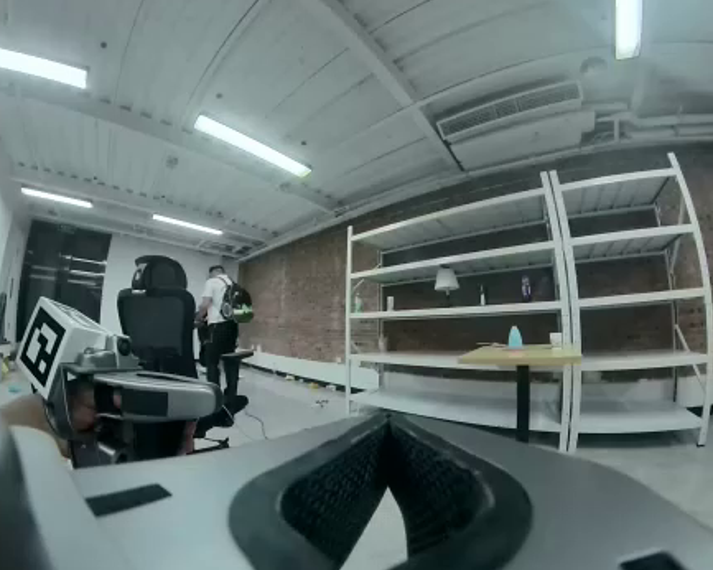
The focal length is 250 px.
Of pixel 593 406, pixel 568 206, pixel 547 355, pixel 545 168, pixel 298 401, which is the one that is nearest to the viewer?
pixel 547 355

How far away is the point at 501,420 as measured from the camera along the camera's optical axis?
1.459m

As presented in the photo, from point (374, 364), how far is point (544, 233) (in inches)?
93.00

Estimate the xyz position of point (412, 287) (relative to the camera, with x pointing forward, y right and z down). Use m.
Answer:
(2.805, 0.641, 0.028)

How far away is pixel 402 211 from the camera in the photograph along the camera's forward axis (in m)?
3.083

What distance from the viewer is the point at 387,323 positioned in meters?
2.965

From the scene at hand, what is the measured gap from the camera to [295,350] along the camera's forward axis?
160.85 inches

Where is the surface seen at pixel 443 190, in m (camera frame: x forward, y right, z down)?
(2.724, 1.010, -1.135)

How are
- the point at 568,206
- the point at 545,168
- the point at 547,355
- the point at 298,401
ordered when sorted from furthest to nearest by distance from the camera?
the point at 298,401 > the point at 545,168 > the point at 568,206 > the point at 547,355

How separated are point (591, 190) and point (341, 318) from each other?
3.118 metres

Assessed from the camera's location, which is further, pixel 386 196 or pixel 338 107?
pixel 386 196

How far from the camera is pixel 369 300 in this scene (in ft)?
10.290

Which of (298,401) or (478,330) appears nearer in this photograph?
(478,330)

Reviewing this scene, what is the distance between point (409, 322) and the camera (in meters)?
2.772

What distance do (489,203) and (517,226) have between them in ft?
2.064

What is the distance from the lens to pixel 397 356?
221.5 cm

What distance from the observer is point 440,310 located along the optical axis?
1.851 metres

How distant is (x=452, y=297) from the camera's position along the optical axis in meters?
2.466

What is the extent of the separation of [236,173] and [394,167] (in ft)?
6.768

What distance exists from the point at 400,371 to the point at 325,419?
0.999m

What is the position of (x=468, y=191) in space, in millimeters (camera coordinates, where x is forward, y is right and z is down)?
(2515, 1230, -1060)

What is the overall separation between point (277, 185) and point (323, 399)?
274.5 centimetres

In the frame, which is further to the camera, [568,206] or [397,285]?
[397,285]
